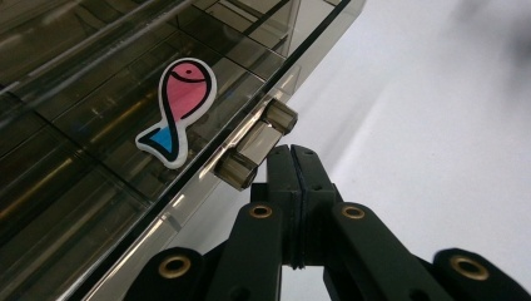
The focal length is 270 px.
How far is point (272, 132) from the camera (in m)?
0.101
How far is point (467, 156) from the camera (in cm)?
21.1
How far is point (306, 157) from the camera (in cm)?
10.2
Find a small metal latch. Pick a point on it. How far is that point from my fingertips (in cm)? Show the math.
Where the fingertips would meet: pixel (290, 166), depth ≈ 11.2 cm
Small metal latch: pixel (269, 122), depth ≈ 10.2 cm
Forward = object depth - fingertip depth = 10.2 - 11.2 = -1.0 cm
Right of the fingertips ≈ -0.9 cm
Down from the fingertips ≈ -1.7 cm
Distance = sqrt(forward^2 + right^2 + down^2) = sqrt((-1.0)^2 + (-0.9)^2 + (-1.7)^2) = 2.2 cm
